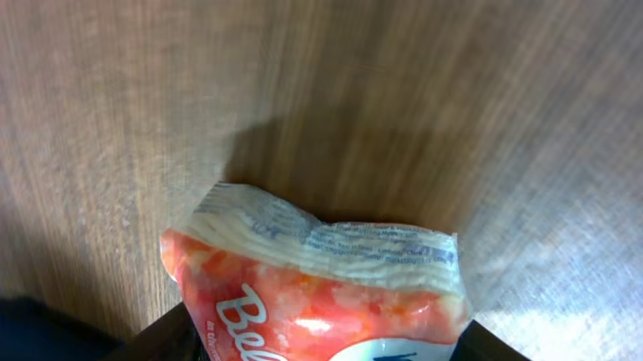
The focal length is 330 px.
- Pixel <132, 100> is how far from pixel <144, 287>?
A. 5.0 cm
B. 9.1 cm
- B
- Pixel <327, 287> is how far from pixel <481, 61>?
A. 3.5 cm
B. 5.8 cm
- B
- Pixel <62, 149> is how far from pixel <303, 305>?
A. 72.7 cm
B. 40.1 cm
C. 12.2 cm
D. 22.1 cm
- C
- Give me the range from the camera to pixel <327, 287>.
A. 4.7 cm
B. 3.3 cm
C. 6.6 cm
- C
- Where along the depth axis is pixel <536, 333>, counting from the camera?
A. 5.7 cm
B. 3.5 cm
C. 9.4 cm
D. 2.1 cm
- C
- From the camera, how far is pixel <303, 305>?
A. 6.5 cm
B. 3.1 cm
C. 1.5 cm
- A
